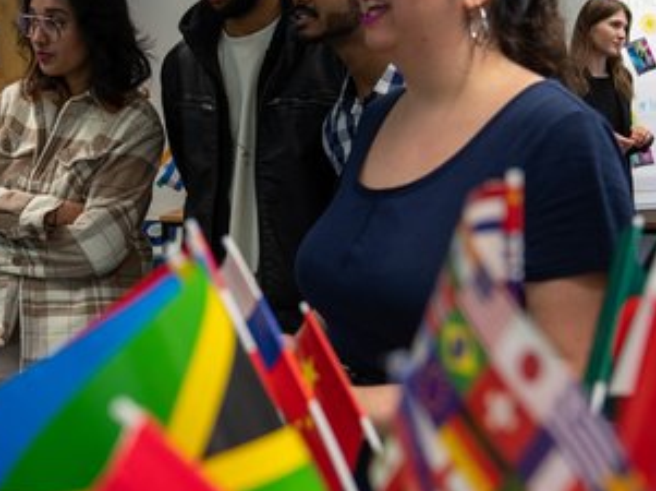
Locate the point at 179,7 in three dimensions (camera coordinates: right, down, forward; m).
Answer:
(-0.82, -1.32, 5.60)

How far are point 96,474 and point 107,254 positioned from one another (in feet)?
5.79

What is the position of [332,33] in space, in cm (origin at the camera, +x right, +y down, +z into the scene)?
(1, -44, 211)

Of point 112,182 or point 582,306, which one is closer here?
point 582,306

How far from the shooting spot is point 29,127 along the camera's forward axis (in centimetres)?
237

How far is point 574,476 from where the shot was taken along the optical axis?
1.61ft

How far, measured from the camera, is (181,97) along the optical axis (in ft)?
7.66

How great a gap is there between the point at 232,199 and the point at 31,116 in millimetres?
532

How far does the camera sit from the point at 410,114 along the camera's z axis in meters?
1.34

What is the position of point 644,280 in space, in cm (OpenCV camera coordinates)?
(21, 2, 70)

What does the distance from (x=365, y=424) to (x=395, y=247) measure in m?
0.50

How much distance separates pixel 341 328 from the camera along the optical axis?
131 cm

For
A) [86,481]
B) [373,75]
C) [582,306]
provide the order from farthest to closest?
[373,75] → [582,306] → [86,481]

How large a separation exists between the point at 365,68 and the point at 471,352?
158 cm

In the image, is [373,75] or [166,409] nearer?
[166,409]

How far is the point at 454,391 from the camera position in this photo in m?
0.54

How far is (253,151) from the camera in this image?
7.37 feet

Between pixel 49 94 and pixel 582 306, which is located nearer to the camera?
pixel 582 306

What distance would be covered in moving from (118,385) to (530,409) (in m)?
0.21

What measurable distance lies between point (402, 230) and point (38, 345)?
1.32 m

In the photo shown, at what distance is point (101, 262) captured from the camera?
7.43 feet

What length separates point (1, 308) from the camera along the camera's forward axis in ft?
7.58

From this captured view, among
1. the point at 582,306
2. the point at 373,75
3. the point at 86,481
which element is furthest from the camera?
the point at 373,75
